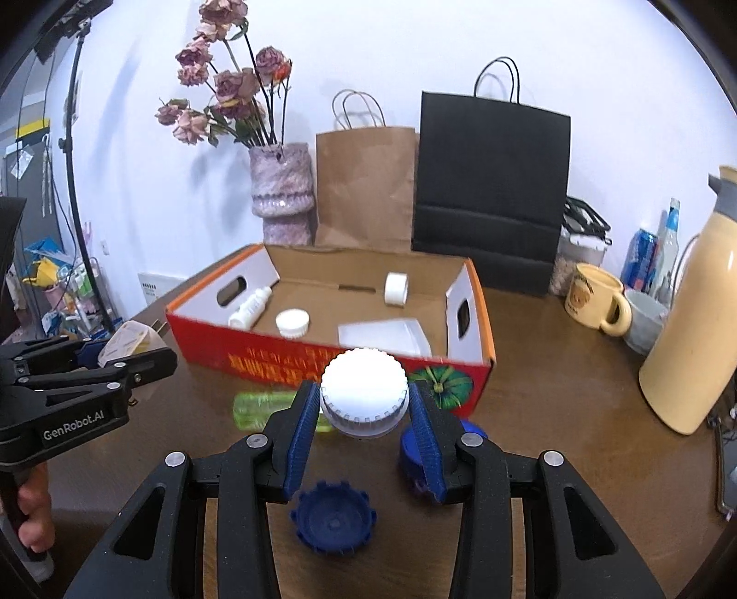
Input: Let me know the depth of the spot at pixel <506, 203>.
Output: 386 mm
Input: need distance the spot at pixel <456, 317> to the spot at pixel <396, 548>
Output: 257 mm
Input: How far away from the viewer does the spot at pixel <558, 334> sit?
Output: 334 mm
